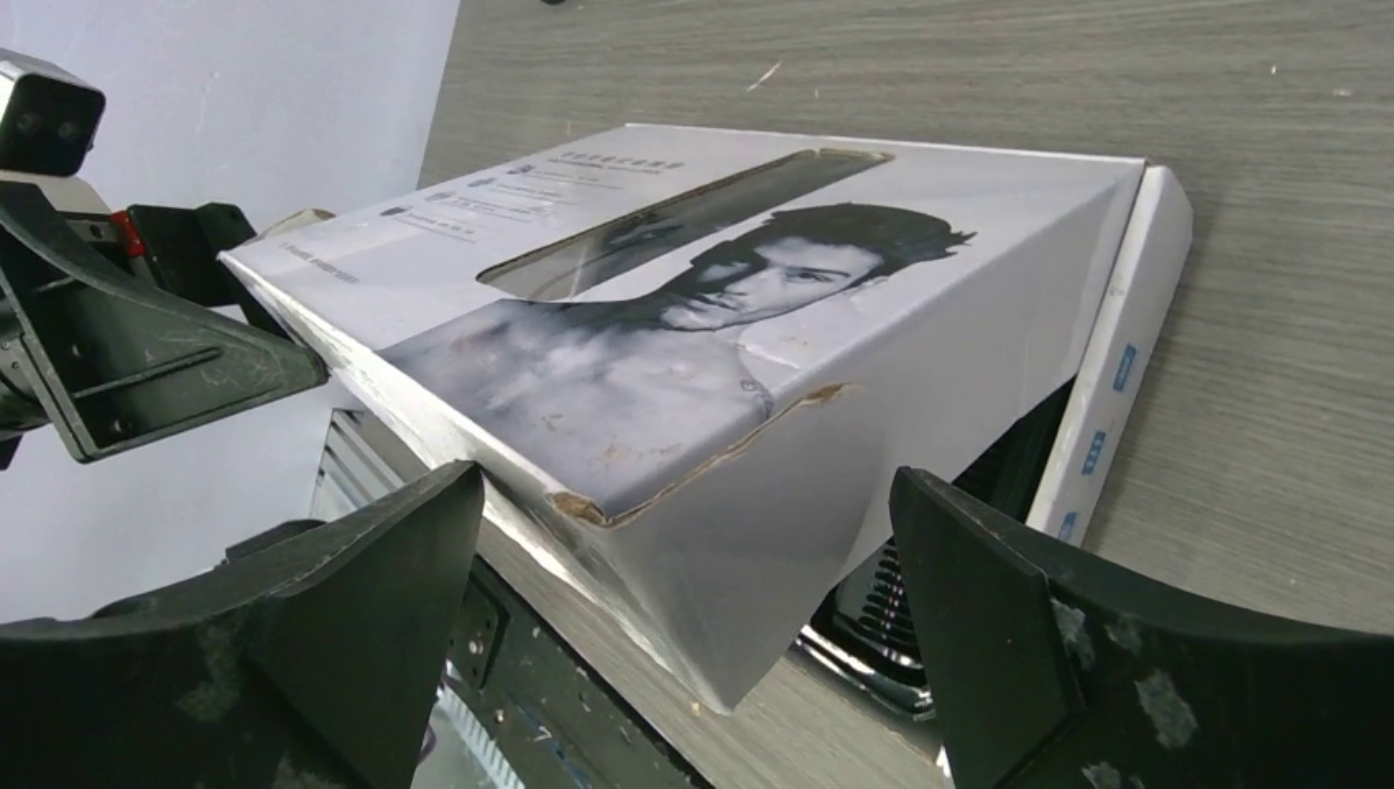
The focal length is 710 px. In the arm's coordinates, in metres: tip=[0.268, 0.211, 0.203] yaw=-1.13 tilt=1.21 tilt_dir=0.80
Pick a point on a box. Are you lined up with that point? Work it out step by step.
Box: at (694, 321)
Spot straight below the gripper: (686, 477)
Error right in the picture: about 0.005 m
Error up in the picture: about 0.033 m
Picture right, in the arm's axes = (cos(yaw), sin(yaw)) = (cos(-1.13), sin(-1.13)) = (0.427, -0.904)
Picture up, in the arm's axes = (-sin(yaw), cos(yaw)) = (0.904, 0.427)
Move = error right * picture right + error up * picture up = 0.005 * (0.427, -0.904) + 0.033 * (0.904, 0.427) = (0.032, 0.010) m
New position = tip + move = (0.268, 0.211) + (0.032, 0.010) = (0.300, 0.221) m
Length of the move = sqrt(0.032^2 + 0.010^2) = 0.034 m
Lined up (within 0.02 m)? 0.034 >= 0.02, so no
